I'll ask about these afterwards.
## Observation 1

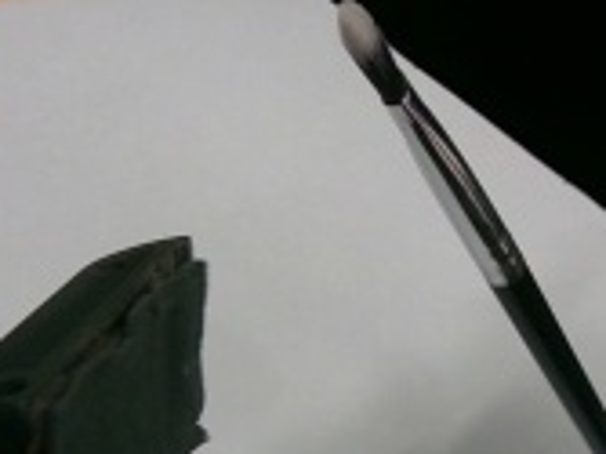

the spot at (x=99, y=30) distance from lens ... 42.9 centimeters
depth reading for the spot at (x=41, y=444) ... 7.2 centimeters
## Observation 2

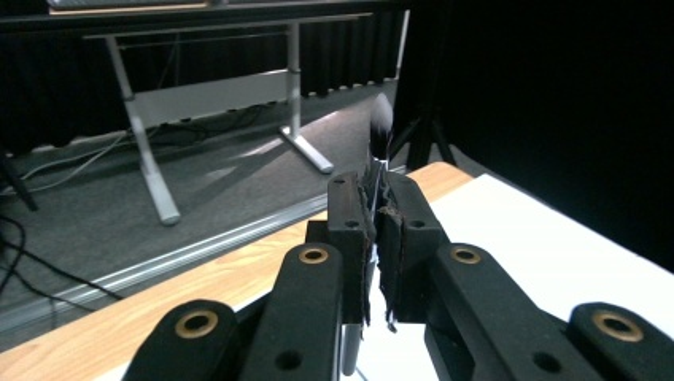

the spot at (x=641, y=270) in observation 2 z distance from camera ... 46.9 centimeters
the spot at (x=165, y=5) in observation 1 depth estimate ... 47.1 centimeters
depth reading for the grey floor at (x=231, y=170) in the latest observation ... 170.2 centimeters
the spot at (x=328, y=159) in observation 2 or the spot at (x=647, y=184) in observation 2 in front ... the spot at (x=647, y=184) in observation 2
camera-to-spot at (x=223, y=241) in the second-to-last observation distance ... 34.3 centimeters
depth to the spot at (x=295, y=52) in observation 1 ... 48.2 centimeters
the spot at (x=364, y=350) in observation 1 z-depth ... 32.3 centimeters
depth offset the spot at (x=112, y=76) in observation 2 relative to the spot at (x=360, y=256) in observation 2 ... 166.7 centimeters
